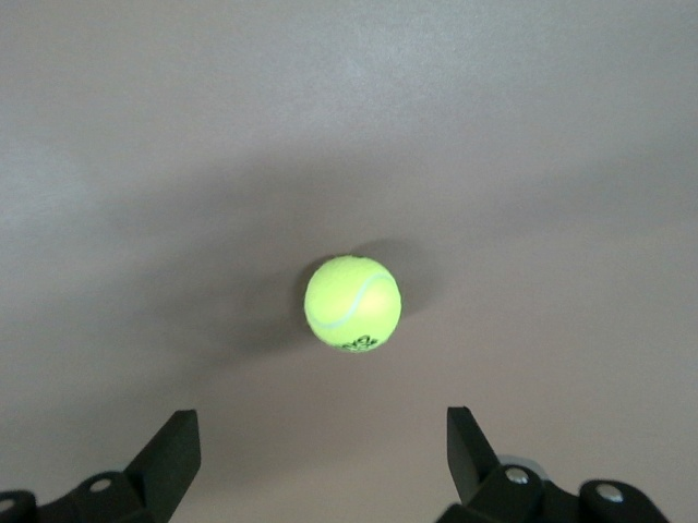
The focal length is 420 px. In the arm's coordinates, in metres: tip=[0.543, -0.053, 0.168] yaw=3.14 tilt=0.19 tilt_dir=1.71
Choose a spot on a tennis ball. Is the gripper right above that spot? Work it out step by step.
Tennis ball: at (352, 307)
Spot straight below the gripper: (328, 295)
Gap right in the picture ≈ 0.017 m
Gap up in the picture ≈ -0.007 m
Picture right, in the arm's axes = (cos(yaw), sin(yaw)) = (cos(3.14), sin(3.14)) = (-1.000, 0.002)
Picture up, in the arm's axes = (-sin(yaw), cos(yaw)) = (-0.002, -1.000)
Move = gap right · picture right + gap up · picture up = 0.017 · (-1.000, 0.002) + (-0.007) · (-0.002, -1.000) = (-0.017, 0.007) m
New position = tip + move = (0.543, -0.053) + (-0.017, 0.007) = (0.526, -0.046) m
Length of the move = √((-0.017)² + 0.007²) = 0.018 m
Lined up (within 0.02 m)? 0.018 < 0.02, so yes
